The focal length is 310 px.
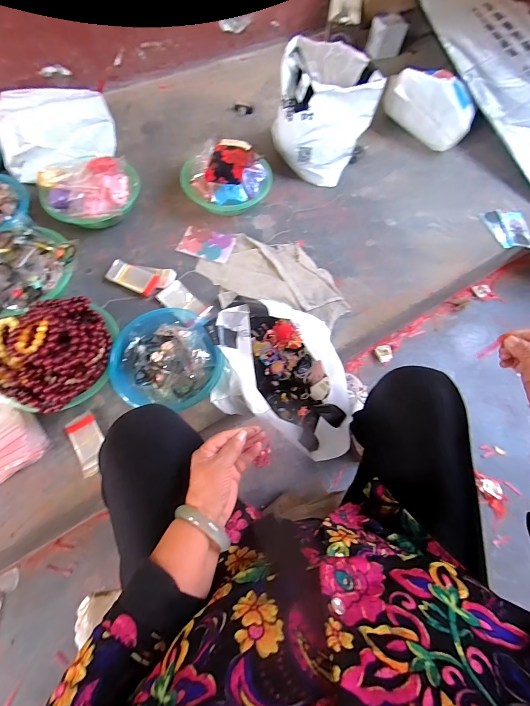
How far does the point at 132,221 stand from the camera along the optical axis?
0.885 m

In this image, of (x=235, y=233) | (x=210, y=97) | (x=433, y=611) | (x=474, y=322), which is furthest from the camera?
(x=210, y=97)

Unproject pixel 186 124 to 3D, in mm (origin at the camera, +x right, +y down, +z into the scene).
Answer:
(-266, -777, 1068)

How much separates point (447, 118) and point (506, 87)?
0.318 m

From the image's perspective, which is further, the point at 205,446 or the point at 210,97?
the point at 210,97

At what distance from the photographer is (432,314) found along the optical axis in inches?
41.24

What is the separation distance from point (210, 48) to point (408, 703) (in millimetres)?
1700

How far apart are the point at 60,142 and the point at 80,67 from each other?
0.359 metres

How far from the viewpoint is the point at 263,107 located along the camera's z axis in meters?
1.141

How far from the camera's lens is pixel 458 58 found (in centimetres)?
106.9

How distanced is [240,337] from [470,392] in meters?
0.769

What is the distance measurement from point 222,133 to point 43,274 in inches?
30.32

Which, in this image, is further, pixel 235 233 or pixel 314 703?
pixel 235 233

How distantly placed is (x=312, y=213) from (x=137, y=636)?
958 mm

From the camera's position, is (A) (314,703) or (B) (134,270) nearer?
(A) (314,703)

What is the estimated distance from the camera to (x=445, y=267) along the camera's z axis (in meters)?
0.885

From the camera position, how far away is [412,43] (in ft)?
4.223

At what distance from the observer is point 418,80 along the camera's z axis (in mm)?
969

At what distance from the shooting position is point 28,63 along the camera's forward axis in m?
0.971

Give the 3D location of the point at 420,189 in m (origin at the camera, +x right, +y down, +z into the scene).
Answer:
(0.503, -0.531, 1.020)

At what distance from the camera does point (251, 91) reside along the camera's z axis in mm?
1187

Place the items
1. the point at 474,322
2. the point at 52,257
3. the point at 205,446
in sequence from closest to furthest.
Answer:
the point at 205,446, the point at 52,257, the point at 474,322

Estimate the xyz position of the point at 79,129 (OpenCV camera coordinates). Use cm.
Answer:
(-54.4, -65.8, 92.6)
